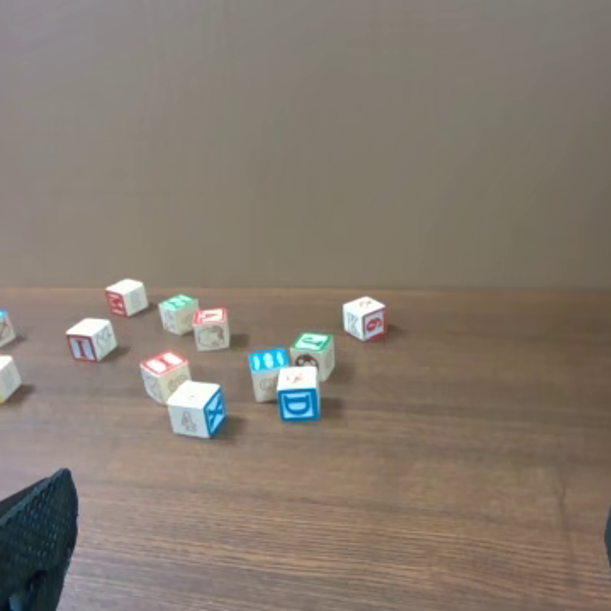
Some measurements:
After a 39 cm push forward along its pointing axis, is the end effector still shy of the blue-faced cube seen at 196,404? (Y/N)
N.
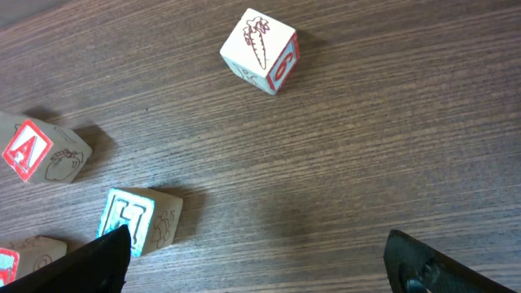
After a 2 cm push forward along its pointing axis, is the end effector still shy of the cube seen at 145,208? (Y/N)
Y.
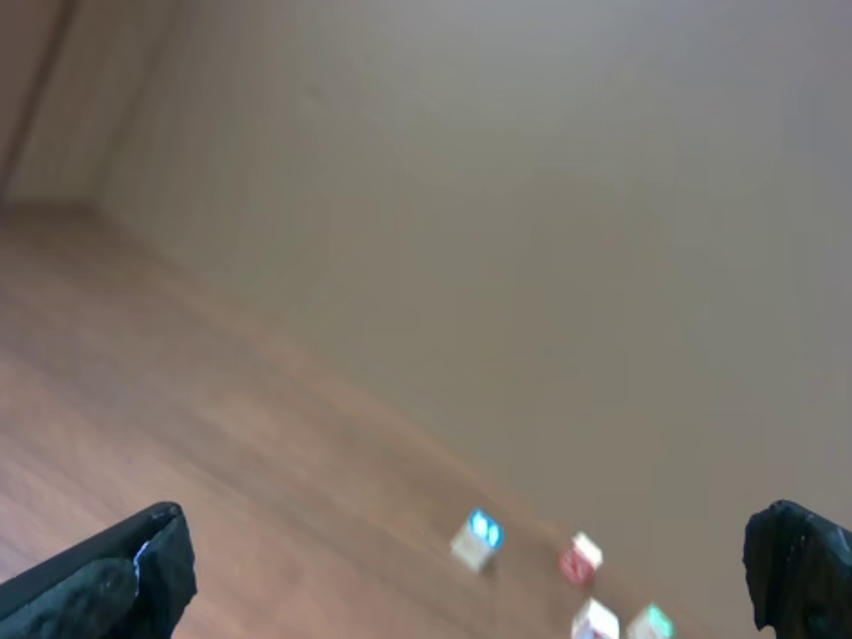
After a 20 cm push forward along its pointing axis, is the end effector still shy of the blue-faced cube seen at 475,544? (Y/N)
Y.
